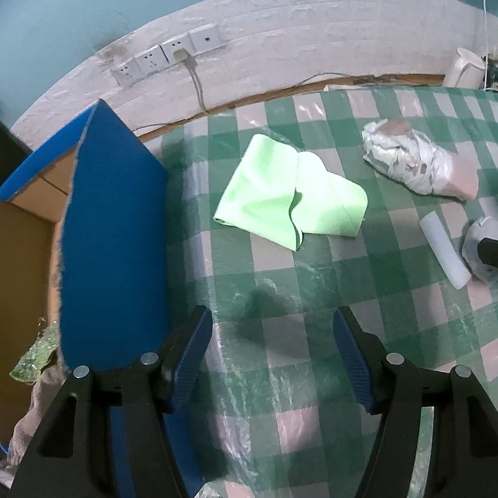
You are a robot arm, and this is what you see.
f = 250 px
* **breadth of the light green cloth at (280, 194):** 11.3 cm
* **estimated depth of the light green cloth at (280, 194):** 18.7 cm
